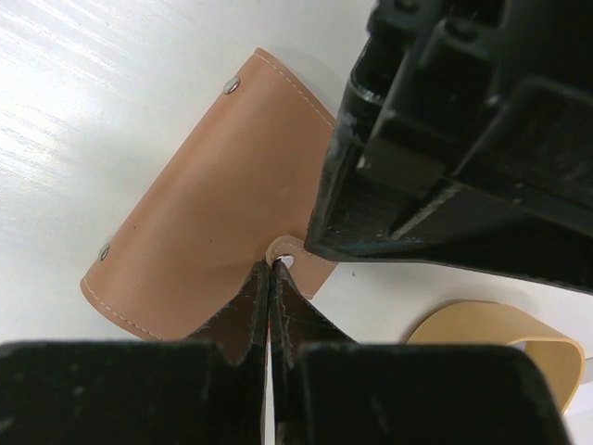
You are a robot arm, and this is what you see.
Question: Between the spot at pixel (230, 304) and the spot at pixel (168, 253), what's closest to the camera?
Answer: The spot at pixel (230, 304).

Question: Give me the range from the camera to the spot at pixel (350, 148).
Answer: 7.4 centimeters.

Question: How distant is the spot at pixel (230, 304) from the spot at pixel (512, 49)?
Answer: 8.0 centimeters.

